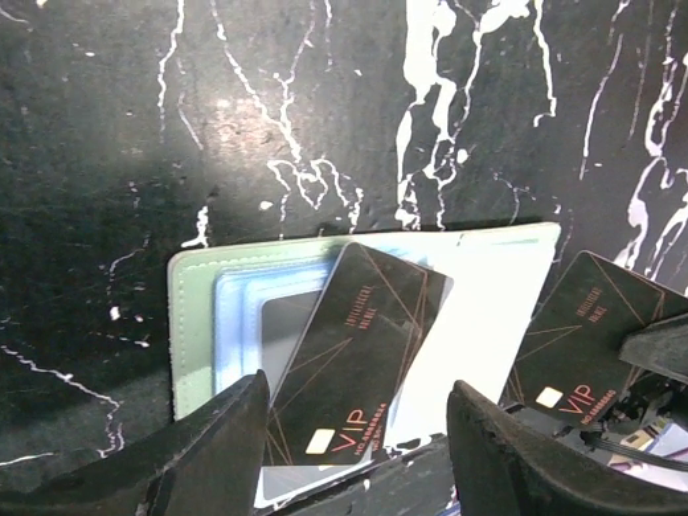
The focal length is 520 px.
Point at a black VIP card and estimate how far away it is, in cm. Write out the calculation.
Location: (569, 373)
Edge pixels: (542, 307), (640, 373)
Size in pixels = √((640 − 542)² + (373 − 307)²) = 118 px
True size ≈ 5.2 cm
Depth = focal length × true size ÷ size in pixels = 520 × 5.2 ÷ 118 = 22.9 cm
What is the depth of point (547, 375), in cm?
24.4
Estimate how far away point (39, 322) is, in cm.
13.0
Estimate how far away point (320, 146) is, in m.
0.147
